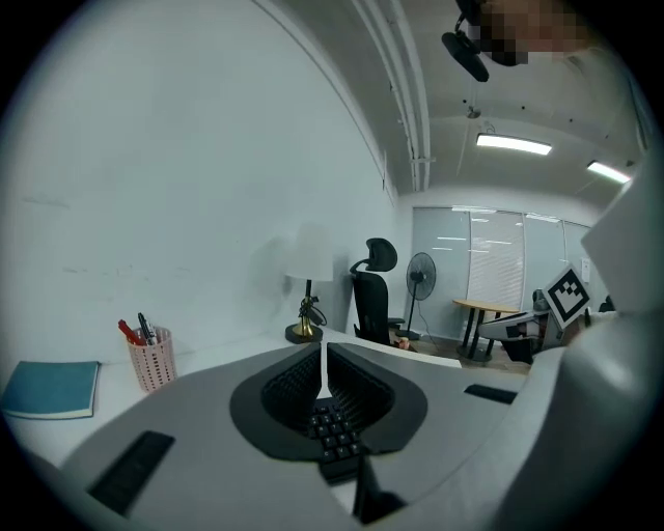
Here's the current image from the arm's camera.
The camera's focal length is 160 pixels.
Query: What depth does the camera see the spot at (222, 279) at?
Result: 35.9 cm
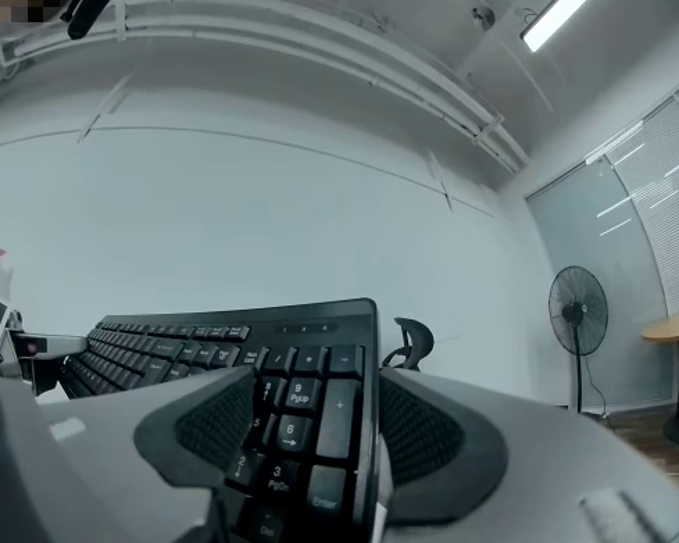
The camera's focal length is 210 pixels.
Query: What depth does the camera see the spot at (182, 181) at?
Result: 72.7 cm
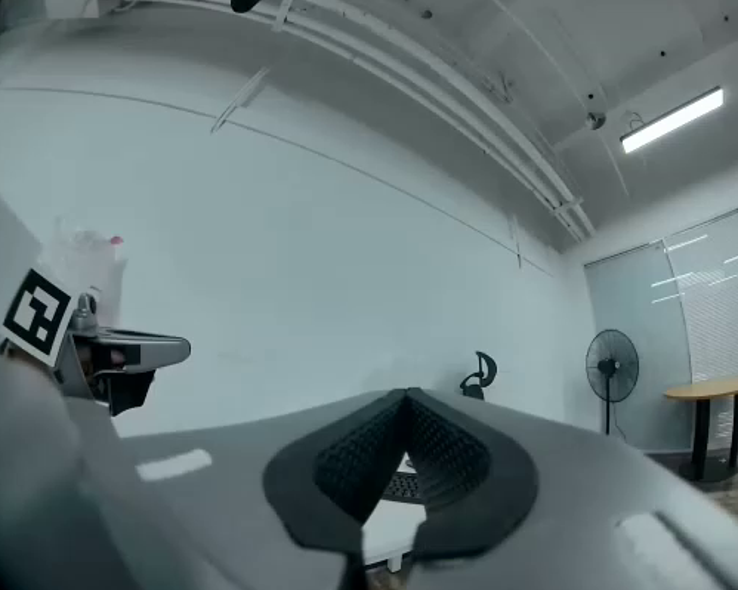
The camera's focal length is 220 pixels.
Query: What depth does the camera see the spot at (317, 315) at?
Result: 98.3 cm
